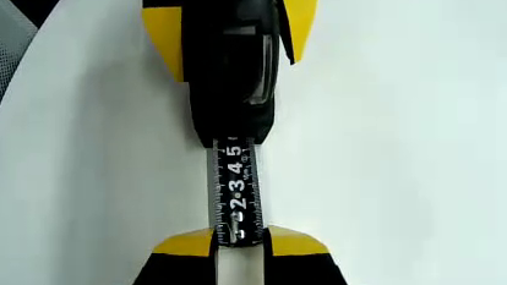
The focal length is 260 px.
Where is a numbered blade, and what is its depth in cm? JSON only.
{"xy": [235, 175], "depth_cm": 13.5}
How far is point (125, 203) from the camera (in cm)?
13.6
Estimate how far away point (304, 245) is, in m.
0.087
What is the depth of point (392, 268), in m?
0.109
